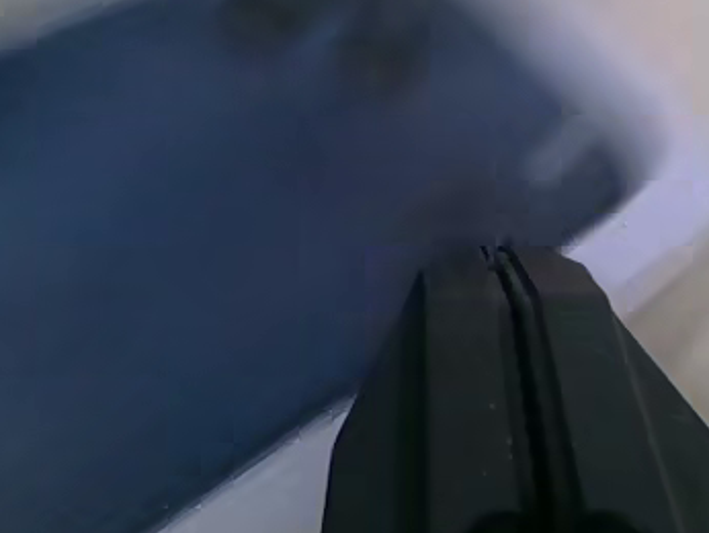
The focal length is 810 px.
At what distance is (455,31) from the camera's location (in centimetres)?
12.7

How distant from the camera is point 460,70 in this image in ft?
0.407

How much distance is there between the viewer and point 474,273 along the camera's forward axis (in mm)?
82

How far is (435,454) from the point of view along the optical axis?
0.062 meters

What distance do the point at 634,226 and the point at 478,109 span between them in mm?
29

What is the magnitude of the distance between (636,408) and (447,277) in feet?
0.078

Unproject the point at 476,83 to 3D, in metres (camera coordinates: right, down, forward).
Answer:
(0.019, -0.028, 0.123)

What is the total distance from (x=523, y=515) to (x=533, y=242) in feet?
0.182

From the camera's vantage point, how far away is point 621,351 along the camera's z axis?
0.069 m

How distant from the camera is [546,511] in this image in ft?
0.202

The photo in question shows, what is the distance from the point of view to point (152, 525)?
8.9cm

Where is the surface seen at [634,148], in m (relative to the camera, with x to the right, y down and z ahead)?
(0.042, -0.018, 0.117)

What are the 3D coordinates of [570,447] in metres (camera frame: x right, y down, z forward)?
(0.017, 0.014, 0.062)

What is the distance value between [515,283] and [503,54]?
0.059 meters

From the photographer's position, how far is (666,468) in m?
0.062

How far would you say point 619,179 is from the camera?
0.376 ft
